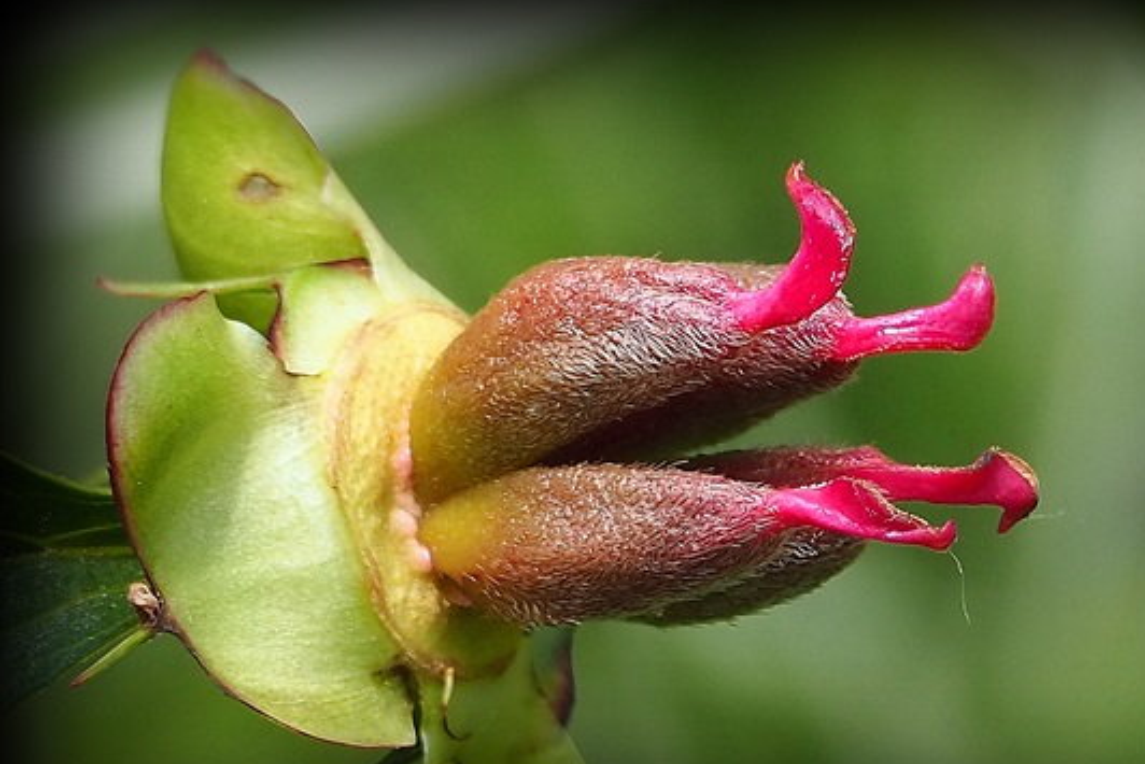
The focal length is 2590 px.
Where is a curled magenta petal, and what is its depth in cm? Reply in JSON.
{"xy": [806, 263], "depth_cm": 14.3}
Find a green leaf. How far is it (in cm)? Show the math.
Location: (250, 528)
Edge pixels: (156, 313), (349, 743)
Span in pixels = sqrt((349 - 156)^2 + (743 - 313)^2) = 471 px
Physical span ≈ 2.7 cm
Depth = focal length * physical span / span in pixels = 2590 * 2.7 / 471 = 14.8 cm
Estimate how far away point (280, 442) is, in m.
0.149
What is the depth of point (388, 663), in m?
0.150
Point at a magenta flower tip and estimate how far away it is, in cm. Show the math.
Location: (857, 513)
Edge pixels: (769, 493), (954, 536)
Span in pixels = sqrt((954 - 769)^2 + (536 - 493)^2) = 190 px
Physical span ≈ 1.0 cm
Depth = focal length * physical span / span in pixels = 2590 * 1.0 / 190 = 13.6 cm
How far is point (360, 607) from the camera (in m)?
0.149
